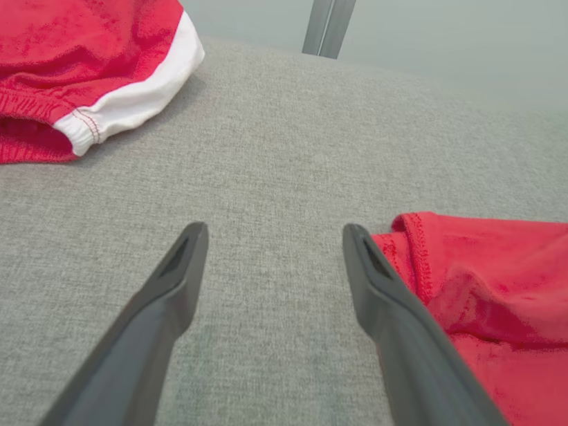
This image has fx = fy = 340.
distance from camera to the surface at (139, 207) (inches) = 6.6
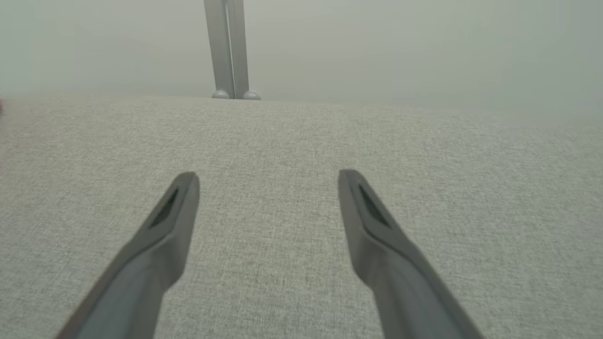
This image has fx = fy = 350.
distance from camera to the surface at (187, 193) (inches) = 3.7
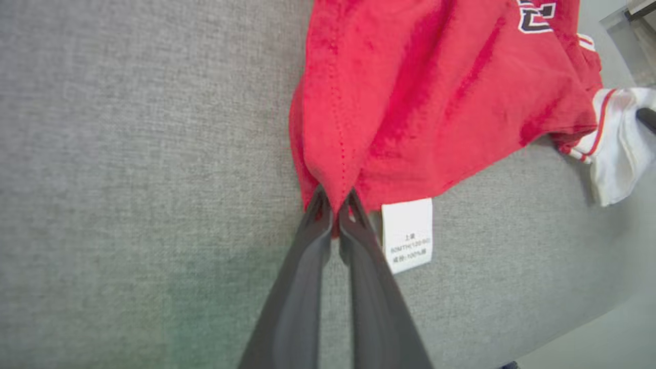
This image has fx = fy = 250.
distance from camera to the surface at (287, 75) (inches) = 4.3
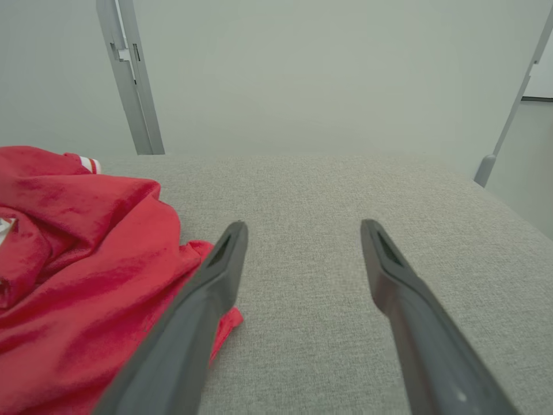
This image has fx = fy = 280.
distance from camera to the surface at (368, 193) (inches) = 14.1
